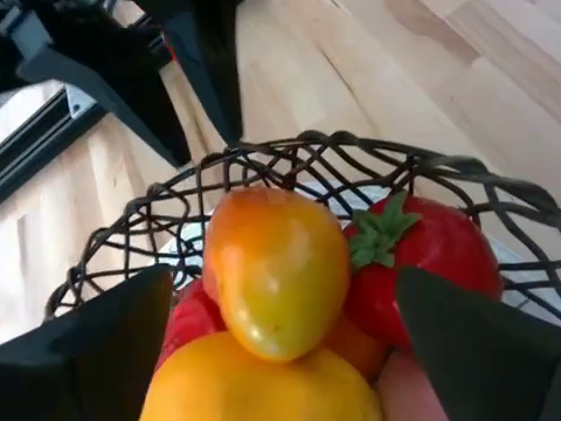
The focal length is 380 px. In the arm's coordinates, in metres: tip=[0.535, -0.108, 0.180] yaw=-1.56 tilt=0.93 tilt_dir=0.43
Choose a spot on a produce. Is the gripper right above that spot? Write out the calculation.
Produce: pixel (413, 233)
Where the gripper would land: (350, 323)
Error right in the picture ≈ 0.032 m
Error up in the picture ≈ 0.031 m
Picture right, in the arm's axes = (cos(yaw), sin(yaw)) = (cos(-1.56), sin(-1.56)) = (0.011, -1.000)
Picture up, in the arm's axes = (-sin(yaw), cos(yaw)) = (1.000, 0.011)
Move = error right · picture right + error up · picture up = 0.032 · (0.011, -1.000) + 0.031 · (1.000, 0.011) = (0.031, -0.032) m
New position = tip + move = (0.535, -0.108) + (0.031, -0.032) = (0.566, -0.140) m
Length of the move = √(0.031² + (-0.032)²) = 0.045 m
Lined up (within 0.02 m)? 0.045 ≥ 0.02, so no
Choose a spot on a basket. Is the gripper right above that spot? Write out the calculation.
Basket: pixel (558, 253)
Where the gripper would land: (350, 323)
Error right in the picture ≈ 0.103 m
Error up in the picture ≈ 0.050 m
Picture right, in the arm's axes = (cos(yaw), sin(yaw)) = (cos(-1.56), sin(-1.56)) = (0.011, -1.000)
Picture up, in the arm's axes = (-sin(yaw), cos(yaw)) = (1.000, 0.011)
Move = error right · picture right + error up · picture up = 0.103 · (0.011, -1.000) + 0.050 · (1.000, 0.011) = (0.051, -0.102) m
New position = tip + move = (0.535, -0.108) + (0.051, -0.102) = (0.586, -0.210) m
Length of the move = √(0.051² + (-0.102)²) = 0.114 m
Lined up (within 0.02 m)? 0.114 ≥ 0.02, so no
